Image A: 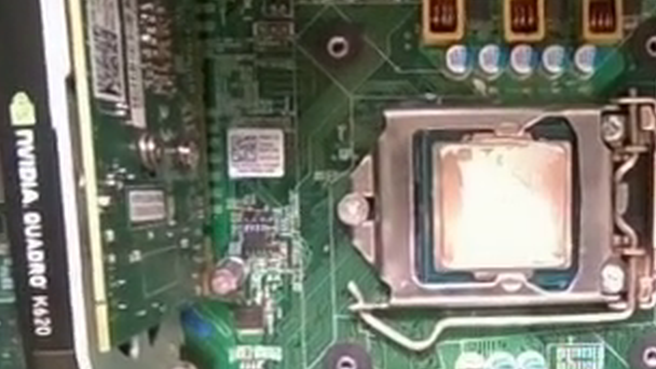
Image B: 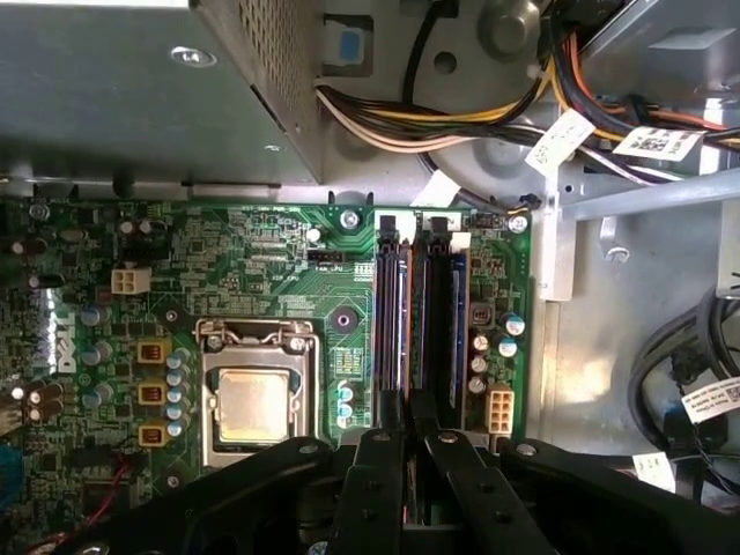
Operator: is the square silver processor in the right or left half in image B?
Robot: left
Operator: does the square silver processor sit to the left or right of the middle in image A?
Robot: right
